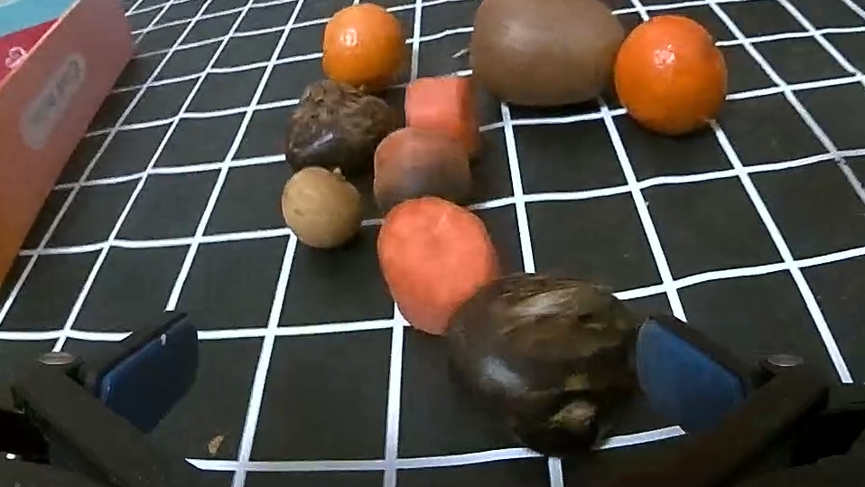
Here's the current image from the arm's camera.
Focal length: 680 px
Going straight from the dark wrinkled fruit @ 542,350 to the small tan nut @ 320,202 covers 9.4 centimeters.
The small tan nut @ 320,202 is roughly 2.5 centimeters across.
